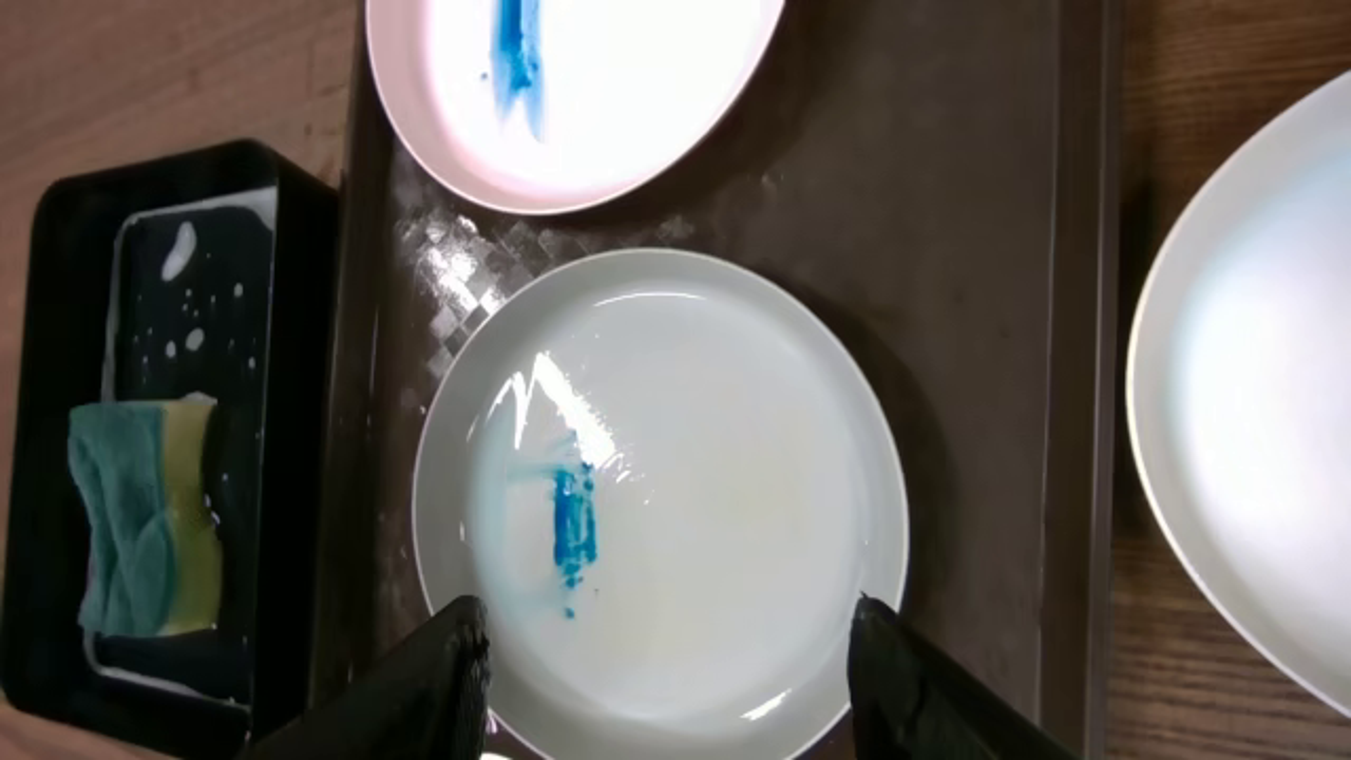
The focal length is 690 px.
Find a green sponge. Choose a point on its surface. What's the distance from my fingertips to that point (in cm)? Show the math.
Where the fingertips would meet: pixel (667, 629), depth ≈ 9.5 cm
Green sponge: pixel (134, 444), depth ≈ 33.2 cm
Ahead = object depth - fingertip depth = 33.2 - 9.5 = 23.7 cm
Right of the fingertips ≈ -26.2 cm
Down from the fingertips ≈ -0.2 cm
Straight-line distance = √(ahead² + right² + down²) = √(23.7² + (-26.2)² + (-0.2)²) = 35.3 cm
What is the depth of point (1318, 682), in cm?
16.9
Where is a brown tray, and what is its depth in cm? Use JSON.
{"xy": [898, 180], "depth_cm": 23.2}
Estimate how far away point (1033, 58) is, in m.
0.219
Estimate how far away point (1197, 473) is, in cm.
19.0
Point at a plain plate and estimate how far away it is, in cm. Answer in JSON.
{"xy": [659, 488], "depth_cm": 25.3}
